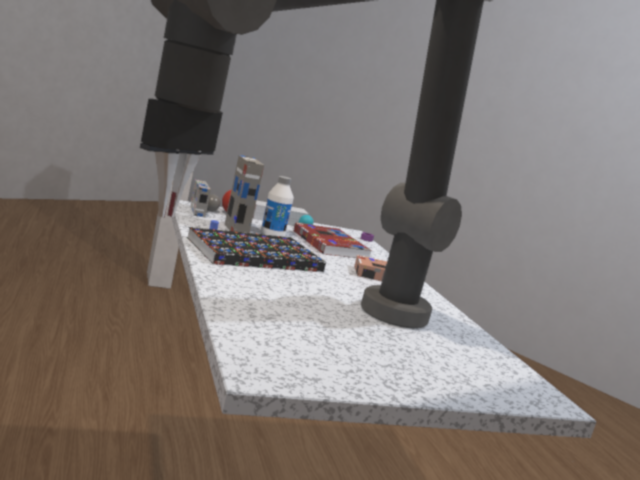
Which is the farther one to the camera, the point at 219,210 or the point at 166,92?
the point at 219,210

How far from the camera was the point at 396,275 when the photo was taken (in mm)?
1164

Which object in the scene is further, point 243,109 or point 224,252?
point 243,109

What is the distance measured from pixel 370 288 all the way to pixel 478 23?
493 mm

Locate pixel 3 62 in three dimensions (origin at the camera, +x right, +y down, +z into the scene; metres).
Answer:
(-2.024, -1.135, 4.204)

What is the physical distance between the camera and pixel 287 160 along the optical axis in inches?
195.37

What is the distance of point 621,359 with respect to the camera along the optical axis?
138.39 inches

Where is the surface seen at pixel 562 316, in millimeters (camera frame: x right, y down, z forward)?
(1367, 431, 3705)

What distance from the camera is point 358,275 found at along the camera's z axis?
1.41 m

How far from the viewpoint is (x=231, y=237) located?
54.47 inches

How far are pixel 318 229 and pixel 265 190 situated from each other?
11.454 feet

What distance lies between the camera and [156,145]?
2.279ft

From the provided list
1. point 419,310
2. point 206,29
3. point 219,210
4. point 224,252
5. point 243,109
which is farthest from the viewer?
point 243,109

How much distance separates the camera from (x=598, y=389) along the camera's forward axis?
3.59m

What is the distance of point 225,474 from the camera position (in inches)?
81.24

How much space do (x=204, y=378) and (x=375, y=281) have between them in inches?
57.18

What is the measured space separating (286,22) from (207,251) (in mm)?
4000
